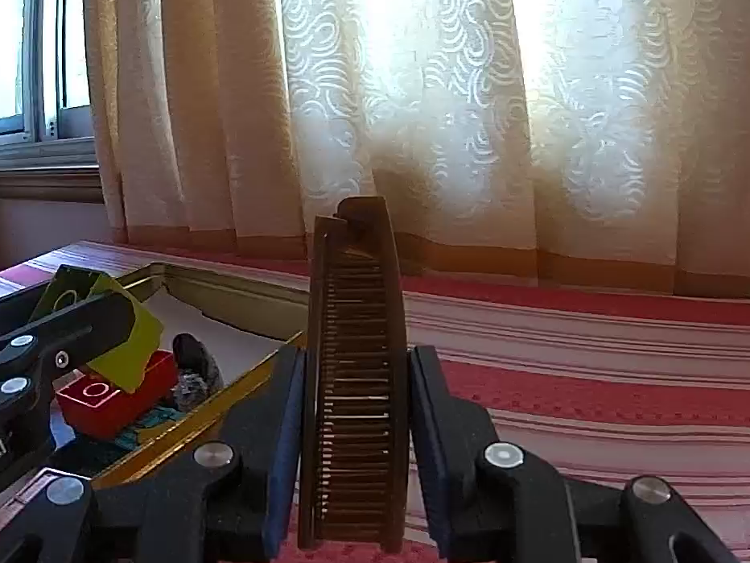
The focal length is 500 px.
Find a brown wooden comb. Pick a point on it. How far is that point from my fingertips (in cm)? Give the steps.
Where the fingertips would meet: pixel (357, 368), depth ≈ 12.9 cm
Brown wooden comb: pixel (356, 371), depth ≈ 11.4 cm
Forward = object depth - fingertip depth = 11.4 - 12.9 = -1.5 cm
Right of the fingertips ≈ 0.0 cm
Down from the fingertips ≈ -0.4 cm
Total distance = √(forward² + right² + down²) = √((-1.5)² + 0.0² + (-0.4)²) = 1.6 cm
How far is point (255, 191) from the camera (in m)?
0.559
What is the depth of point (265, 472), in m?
0.075
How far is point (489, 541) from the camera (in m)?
0.065
